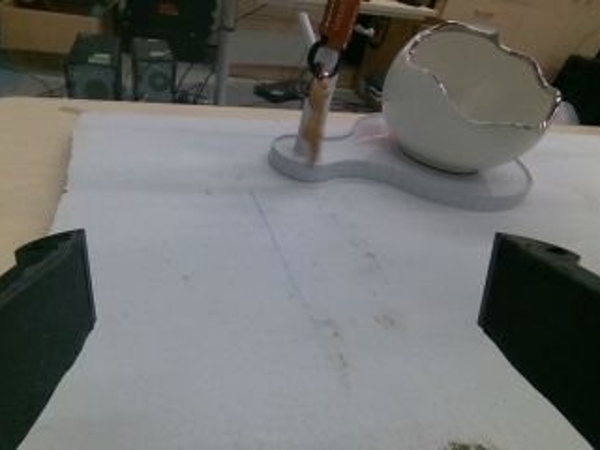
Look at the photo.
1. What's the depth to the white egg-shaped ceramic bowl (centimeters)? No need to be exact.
39 cm
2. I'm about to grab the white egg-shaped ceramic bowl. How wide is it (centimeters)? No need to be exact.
13 cm
